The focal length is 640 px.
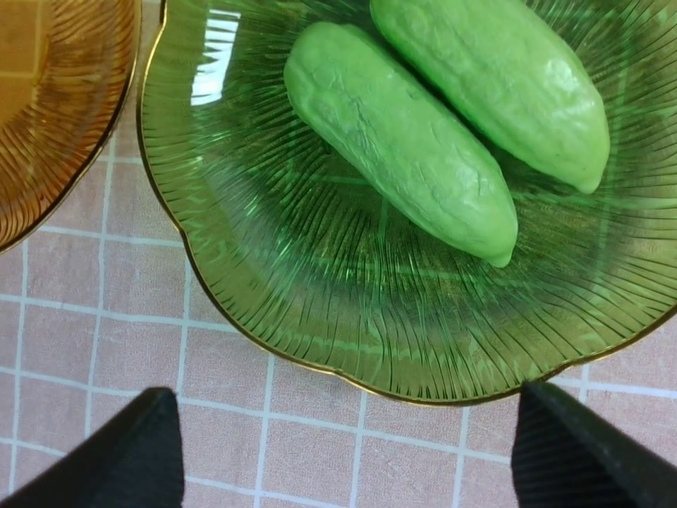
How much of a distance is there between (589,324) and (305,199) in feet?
0.455

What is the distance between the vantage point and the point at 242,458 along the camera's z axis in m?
0.323

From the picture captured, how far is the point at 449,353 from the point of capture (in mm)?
284

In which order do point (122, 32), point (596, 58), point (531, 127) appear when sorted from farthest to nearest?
point (122, 32) → point (596, 58) → point (531, 127)

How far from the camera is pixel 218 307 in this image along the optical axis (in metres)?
0.278

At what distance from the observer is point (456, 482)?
0.990ft

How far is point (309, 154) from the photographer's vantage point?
0.308 metres

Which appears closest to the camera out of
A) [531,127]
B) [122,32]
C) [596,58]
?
[531,127]

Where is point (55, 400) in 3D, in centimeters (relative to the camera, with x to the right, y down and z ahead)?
(-15.2, 7.8, 34.0)

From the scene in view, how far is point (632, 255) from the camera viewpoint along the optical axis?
0.269 metres

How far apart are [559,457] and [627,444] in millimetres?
10

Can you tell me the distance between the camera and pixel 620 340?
0.253 metres

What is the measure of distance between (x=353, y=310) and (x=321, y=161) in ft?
0.240

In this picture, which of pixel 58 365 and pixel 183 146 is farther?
pixel 58 365

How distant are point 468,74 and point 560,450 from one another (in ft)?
0.600

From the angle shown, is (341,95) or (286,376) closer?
(341,95)

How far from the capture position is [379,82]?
0.255 m

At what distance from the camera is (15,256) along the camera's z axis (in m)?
0.342

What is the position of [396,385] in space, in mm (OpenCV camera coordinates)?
(25, 56, 274)

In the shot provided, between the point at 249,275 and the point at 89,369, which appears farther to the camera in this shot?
the point at 89,369

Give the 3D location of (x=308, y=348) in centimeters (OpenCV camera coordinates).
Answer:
(-1.3, 4.2, 28.1)

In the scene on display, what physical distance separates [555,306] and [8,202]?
279 millimetres

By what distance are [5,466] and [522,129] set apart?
313 millimetres
